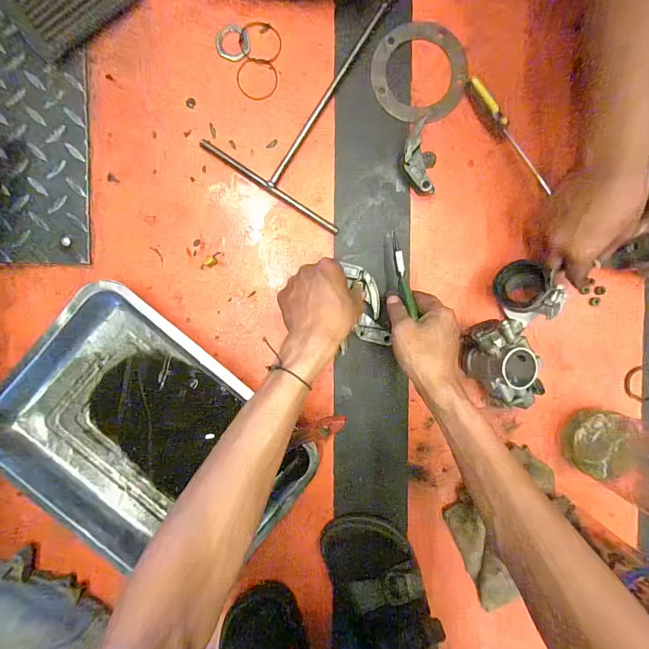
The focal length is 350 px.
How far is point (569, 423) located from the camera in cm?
45.4

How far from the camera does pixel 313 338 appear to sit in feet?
1.043

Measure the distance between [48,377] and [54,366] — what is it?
0.019 metres

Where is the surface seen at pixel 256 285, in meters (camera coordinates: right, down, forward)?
(-0.087, -0.050, 0.449)

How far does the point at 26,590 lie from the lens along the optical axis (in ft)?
1.384

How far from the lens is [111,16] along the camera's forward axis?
1.415 ft

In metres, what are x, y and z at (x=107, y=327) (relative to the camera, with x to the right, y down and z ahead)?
(-0.270, 0.004, 0.436)

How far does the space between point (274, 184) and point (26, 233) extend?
315mm

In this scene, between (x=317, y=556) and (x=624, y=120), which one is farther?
(x=317, y=556)

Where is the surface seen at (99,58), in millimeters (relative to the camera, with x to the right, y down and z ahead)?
(-280, -330, 435)

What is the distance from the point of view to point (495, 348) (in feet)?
1.265

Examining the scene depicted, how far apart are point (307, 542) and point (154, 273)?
0.400 m

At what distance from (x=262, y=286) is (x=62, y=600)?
1.523 ft

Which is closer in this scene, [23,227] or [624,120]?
[624,120]

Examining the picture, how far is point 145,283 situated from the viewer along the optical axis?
1.451ft

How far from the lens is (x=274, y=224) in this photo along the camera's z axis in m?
0.444

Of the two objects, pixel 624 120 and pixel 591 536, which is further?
pixel 591 536

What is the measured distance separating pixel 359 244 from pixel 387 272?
0.050 meters

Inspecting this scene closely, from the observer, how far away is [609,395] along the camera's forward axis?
45.8 cm

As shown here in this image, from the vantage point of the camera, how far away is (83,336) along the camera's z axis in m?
0.429

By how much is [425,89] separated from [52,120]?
46.8 centimetres
